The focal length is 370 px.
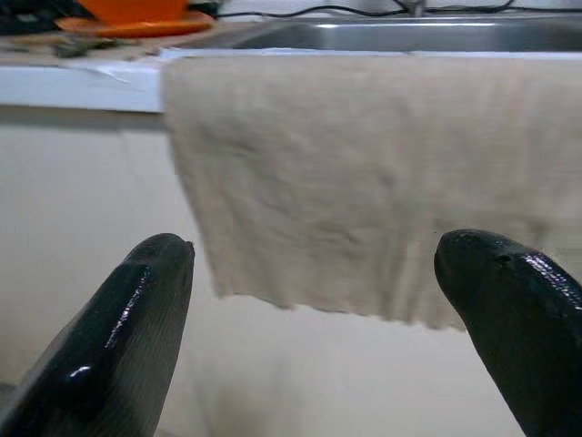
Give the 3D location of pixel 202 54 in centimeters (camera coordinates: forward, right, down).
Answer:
(37.1, -8.6, -15.9)

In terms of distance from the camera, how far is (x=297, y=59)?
0.954ft

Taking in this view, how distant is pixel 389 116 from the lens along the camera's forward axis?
0.26m

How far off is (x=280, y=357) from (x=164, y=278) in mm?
469

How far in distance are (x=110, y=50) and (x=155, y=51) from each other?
56mm

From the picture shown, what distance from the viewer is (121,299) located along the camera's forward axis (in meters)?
0.07

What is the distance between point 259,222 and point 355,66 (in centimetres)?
16.7

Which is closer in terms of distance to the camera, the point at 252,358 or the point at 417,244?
the point at 417,244

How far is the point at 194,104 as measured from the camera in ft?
0.99

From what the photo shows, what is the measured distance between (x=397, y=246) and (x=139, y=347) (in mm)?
293

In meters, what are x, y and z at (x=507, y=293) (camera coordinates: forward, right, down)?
(0.074, 0.044, 0.016)

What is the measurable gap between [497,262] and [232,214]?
12.11 inches

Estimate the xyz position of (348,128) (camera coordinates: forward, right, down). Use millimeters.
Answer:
(273, 45, -62)

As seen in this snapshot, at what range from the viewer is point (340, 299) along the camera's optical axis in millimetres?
406

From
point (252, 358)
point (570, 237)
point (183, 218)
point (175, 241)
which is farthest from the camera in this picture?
point (252, 358)

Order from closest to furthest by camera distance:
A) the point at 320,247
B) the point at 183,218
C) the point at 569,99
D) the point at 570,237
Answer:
the point at 569,99 < the point at 570,237 < the point at 320,247 < the point at 183,218

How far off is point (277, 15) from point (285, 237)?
2.002 feet

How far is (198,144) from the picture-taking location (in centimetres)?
32.3

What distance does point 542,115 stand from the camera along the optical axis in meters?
0.24

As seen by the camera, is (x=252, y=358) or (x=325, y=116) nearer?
(x=325, y=116)

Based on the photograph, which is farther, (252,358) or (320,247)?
(252,358)

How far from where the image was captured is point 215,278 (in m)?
0.44

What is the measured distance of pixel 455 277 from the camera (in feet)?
0.31
